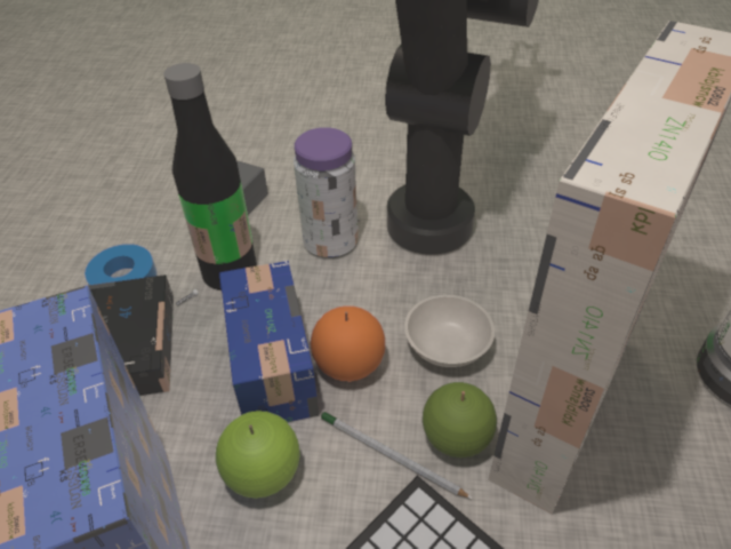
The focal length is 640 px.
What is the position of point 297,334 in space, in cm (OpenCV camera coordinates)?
(-5.7, 5.0, 53.7)

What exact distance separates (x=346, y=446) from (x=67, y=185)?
51.4 cm

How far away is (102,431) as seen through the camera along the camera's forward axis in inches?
12.52

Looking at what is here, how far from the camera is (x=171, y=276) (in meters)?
0.689

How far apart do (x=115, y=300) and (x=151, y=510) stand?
0.307 m

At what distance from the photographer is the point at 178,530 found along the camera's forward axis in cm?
45.0

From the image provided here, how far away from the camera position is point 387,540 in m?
0.468

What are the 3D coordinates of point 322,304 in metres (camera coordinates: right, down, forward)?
(-0.044, 0.031, 0.655)

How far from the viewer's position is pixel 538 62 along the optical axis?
1.005 meters

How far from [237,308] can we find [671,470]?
15.03 inches

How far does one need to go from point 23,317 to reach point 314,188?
1.045ft

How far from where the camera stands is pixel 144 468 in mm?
382

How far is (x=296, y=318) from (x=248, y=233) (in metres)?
0.139

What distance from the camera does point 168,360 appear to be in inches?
23.47

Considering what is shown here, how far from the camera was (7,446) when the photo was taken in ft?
1.027

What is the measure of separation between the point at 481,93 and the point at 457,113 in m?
0.045

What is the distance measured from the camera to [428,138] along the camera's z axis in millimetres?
620

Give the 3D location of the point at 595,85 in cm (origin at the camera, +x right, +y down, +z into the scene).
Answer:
(33.9, -27.8, 95.2)
